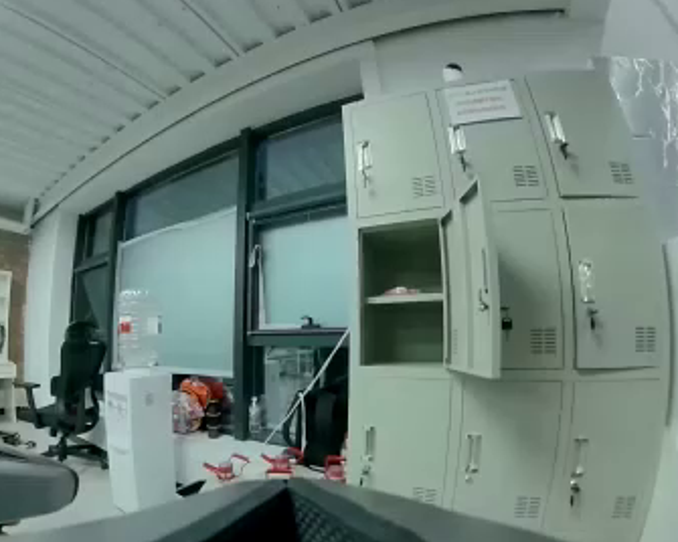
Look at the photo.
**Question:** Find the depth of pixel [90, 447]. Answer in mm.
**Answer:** Maybe 1648 mm.

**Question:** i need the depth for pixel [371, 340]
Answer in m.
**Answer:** I'd say 1.046 m.

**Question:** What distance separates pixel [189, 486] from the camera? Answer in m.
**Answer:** Somewhere near 1.341 m.

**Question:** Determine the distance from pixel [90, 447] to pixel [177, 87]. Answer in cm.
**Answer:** The distance is about 291.2 cm.

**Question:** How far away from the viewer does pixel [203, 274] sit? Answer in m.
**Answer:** 2.127 m.

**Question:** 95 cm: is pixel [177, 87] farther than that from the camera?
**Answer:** yes

